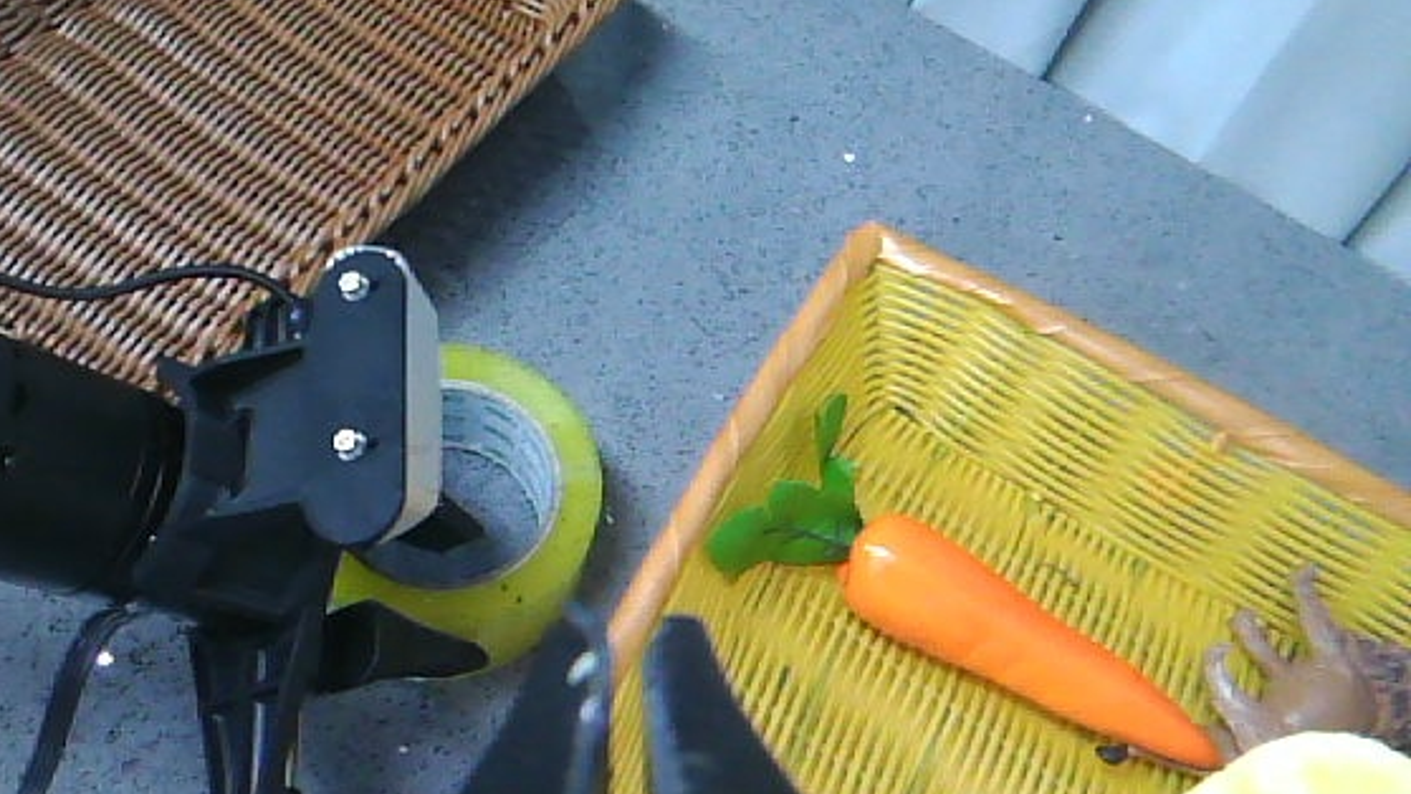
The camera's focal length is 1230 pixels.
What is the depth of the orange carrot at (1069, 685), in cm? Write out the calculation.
True span ≈ 13.7 cm
Endpoints: (853, 546), (1197, 767)
Apparent span = √((1197 - 853)² + (767 - 546)²) = 409 px
Distance = focal length × true span / apparent span = 1230 × 13.7 / 409 = 41.2 cm
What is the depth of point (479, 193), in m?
0.547
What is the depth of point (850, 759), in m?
0.427
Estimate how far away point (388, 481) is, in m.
0.269
